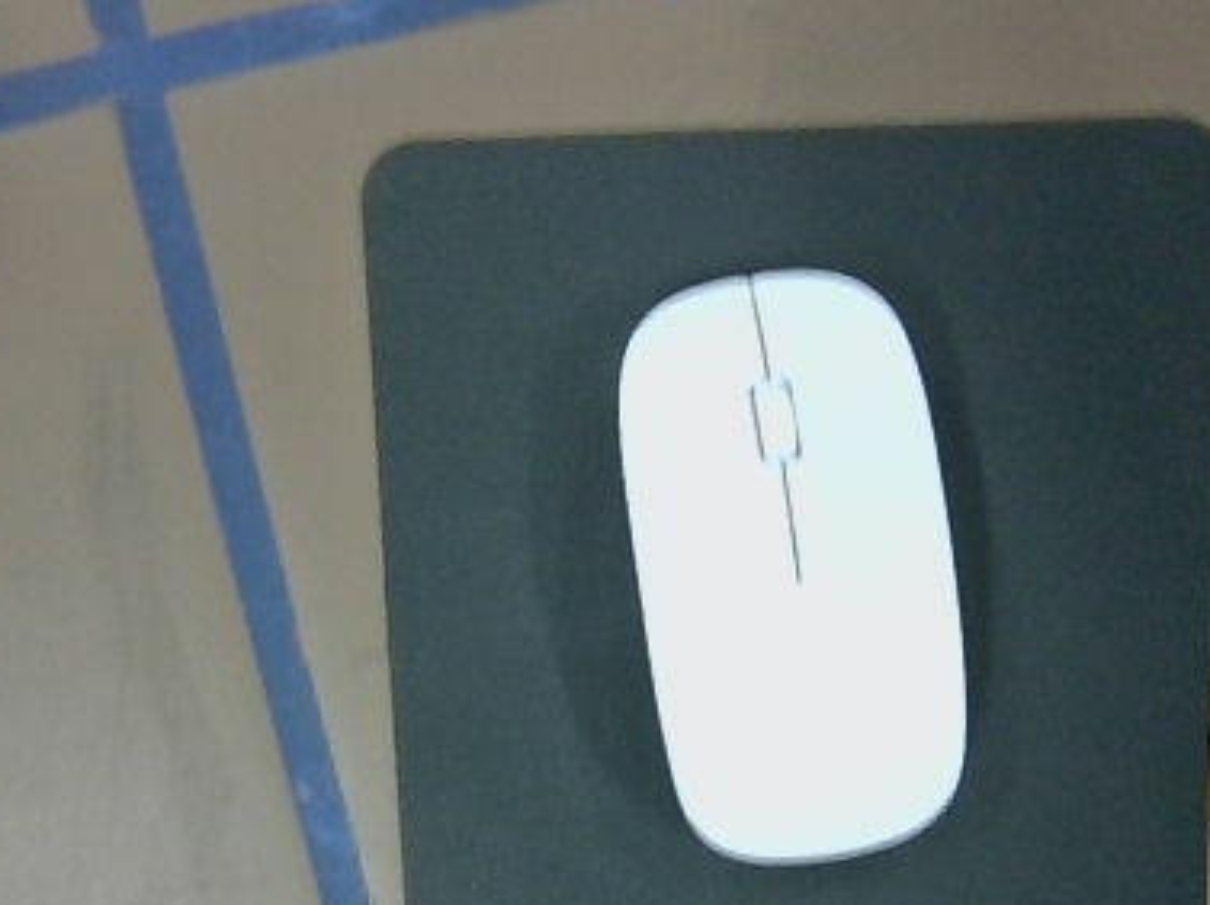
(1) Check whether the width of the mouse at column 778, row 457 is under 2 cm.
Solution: no
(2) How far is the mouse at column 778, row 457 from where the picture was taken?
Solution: 26.8 cm
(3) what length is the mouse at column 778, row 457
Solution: 11.2 cm
